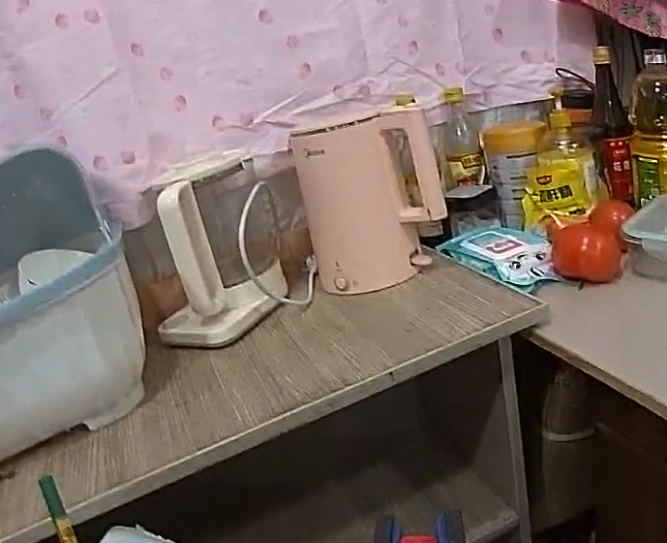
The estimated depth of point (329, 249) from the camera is 32 in.
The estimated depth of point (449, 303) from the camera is 28 in.
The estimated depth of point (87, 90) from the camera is 30 in.
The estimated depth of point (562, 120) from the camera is 33 in.
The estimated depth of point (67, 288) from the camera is 23 in.
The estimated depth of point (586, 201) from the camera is 32 in.
